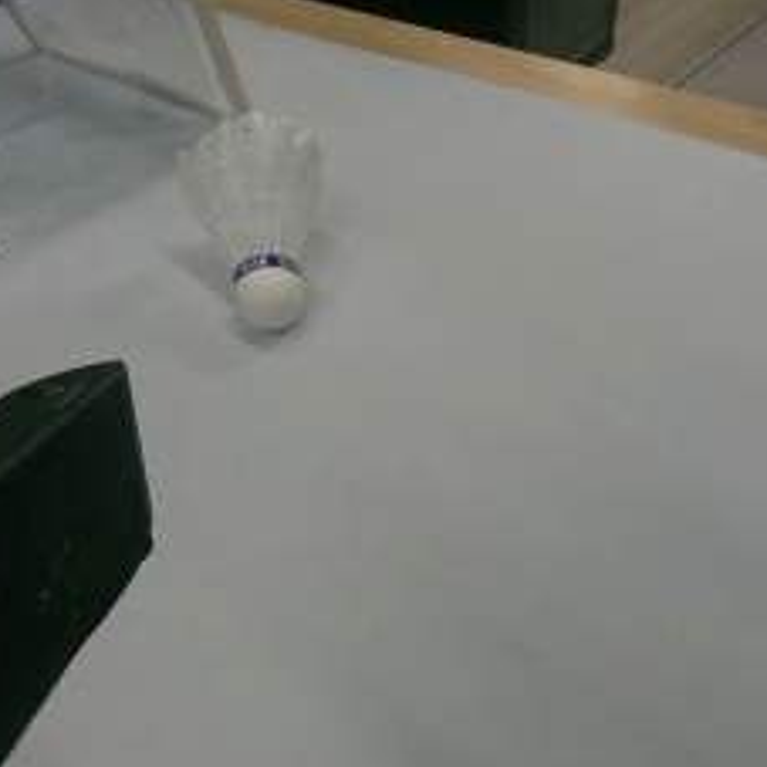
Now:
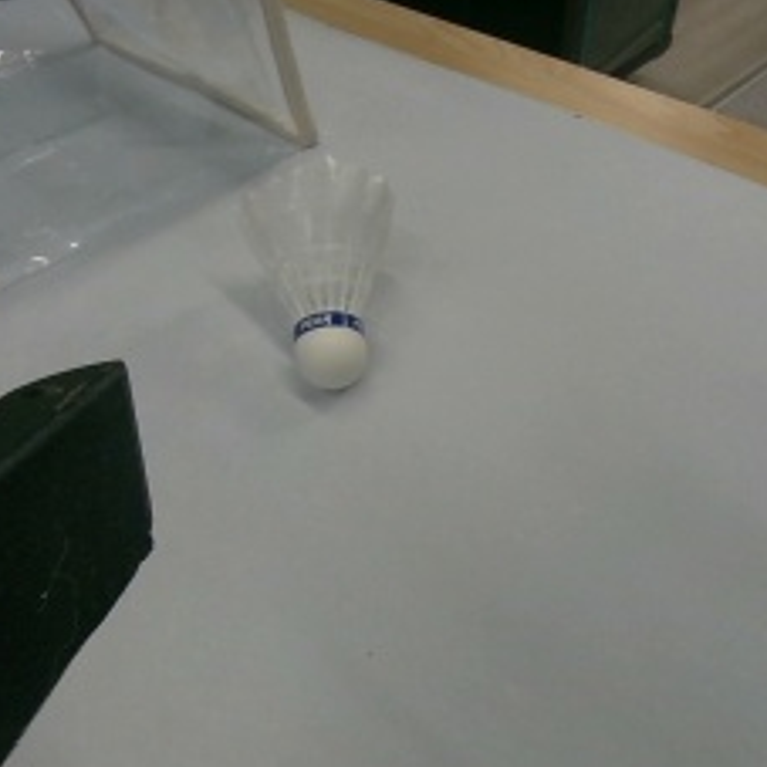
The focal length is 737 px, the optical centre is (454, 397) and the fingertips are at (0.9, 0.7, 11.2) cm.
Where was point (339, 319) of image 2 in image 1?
[275, 261]
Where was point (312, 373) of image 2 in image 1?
[252, 313]
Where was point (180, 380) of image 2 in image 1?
[130, 334]
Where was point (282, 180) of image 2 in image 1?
[211, 137]
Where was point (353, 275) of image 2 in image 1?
[286, 222]
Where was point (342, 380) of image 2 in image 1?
[282, 319]
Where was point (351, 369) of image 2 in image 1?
[290, 309]
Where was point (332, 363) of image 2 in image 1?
[271, 303]
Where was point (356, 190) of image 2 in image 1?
[284, 144]
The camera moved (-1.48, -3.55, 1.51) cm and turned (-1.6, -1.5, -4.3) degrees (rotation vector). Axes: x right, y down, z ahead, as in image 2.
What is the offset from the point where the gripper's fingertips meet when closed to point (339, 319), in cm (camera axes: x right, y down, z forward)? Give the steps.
Same point in image 1: (275, 261)
Lens distortion: small
Without the rotation = (275, 261) rotated by (1.6, 1.5, 4.3) degrees = (306, 228)
Shift in y = 228 - 319 = -91 px
Pixels from centre = 228 - 397 = -169 px
Depth = (focal length · move down - pixels from centre · move ahead) / shift = (737 · (-3.55) - (-169) · 1.51) / (-91) = (-2616.35 - (-255.19)) / (-91) = -2361.16 / (-91) = 25.9 cm
Right of the camera = (x - centre x) · depth / focal length = (339 - 454) · 25.9 / 737 = -4.0 cm
Down from the camera = (y - centre y) · depth / focal length = (319 - 397) · 25.9 / 737 = -2.7 cm
Offset = (right, down, depth) - fingertips = (-4.0, -2.7, 25.9) - (0.9, 0.7, 11.2) = (-4.9, -3.4, 14.7) cm
Between the fingers? no
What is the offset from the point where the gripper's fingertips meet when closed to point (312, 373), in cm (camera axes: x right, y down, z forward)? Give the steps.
Same point in image 1: (252, 313)
Lens distortion: small
Without the rotation = (252, 313) rotated by (1.6, 1.5, 4.3) degrees = (279, 279)
Shift in y = 279 - 373 = -94 px
Pixels from centre = 279 - 397 = -118 px
Depth = (focal length · move down - pixels from centre · move ahead) / shift = (737 · (-3.55) - (-118) · 1.51) / (-94) = (-2616.35 - (-178.18)) / (-94) = -2438.17 / (-94) = 25.9 cm
Right of the camera = (x - centre x) · depth / focal length = (312 - 454) · 25.9 / 737 = -5.0 cm
Down from the camera = (y - centre y) · depth / focal length = (373 - 397) · 25.9 / 737 = -0.8 cm
Offset = (right, down, depth) - fingertips = (-5.0, -0.8, 25.9) - (0.9, 0.7, 11.2) = (-5.9, -1.5, 14.7) cm
Between the fingers? no
